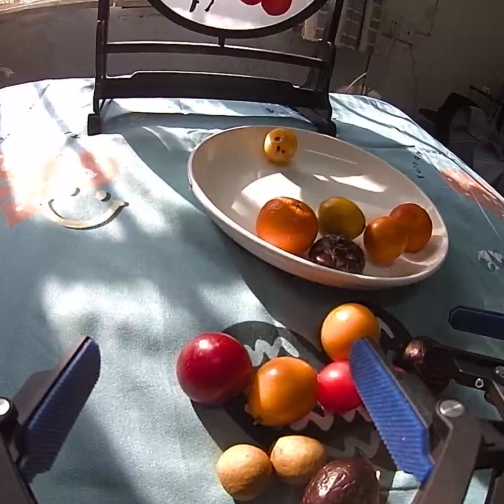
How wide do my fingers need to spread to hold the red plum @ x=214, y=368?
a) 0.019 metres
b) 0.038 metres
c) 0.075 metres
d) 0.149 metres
b
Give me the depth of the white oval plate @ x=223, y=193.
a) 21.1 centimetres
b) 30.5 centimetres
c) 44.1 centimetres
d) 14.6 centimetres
b
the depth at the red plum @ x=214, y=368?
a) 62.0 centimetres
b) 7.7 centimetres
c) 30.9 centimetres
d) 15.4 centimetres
d
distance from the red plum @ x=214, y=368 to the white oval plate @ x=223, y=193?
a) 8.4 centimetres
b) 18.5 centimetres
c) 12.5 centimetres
b
